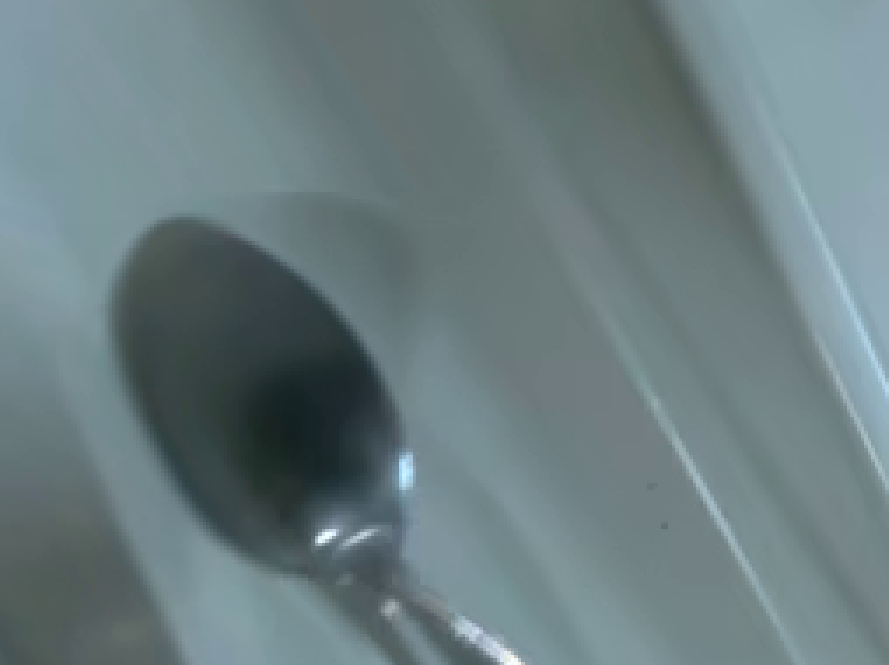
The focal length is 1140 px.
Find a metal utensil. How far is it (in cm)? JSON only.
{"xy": [260, 386], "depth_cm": 13.9}
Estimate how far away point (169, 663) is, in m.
0.15
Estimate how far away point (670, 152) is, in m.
0.14
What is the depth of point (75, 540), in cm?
14.5
